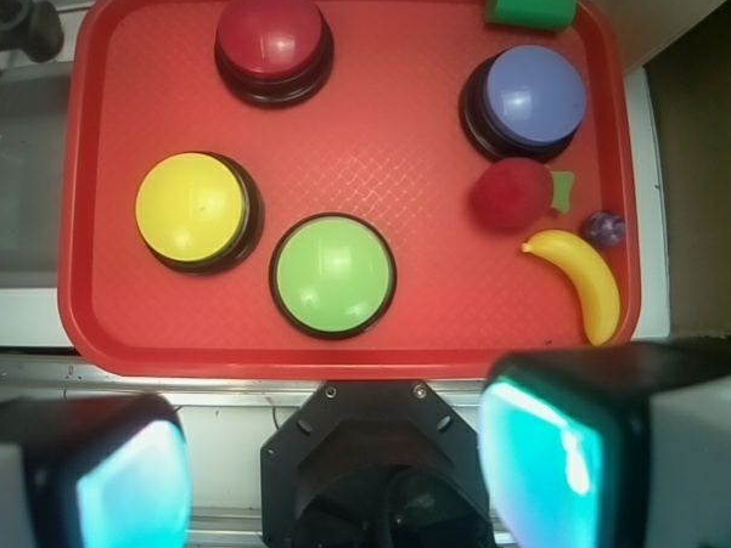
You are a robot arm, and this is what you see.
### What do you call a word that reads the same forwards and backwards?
It is called a palindrome.

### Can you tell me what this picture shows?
A robot gripper is above a red tray holding several round, colorful push buttons, a toy banana and a few other small objects.

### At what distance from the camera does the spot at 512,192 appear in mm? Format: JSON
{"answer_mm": 261}

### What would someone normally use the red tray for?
Carrying or serving food

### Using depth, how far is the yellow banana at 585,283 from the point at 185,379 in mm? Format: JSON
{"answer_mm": 290}

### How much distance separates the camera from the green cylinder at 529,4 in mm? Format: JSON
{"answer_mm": 285}

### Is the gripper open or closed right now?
It is open

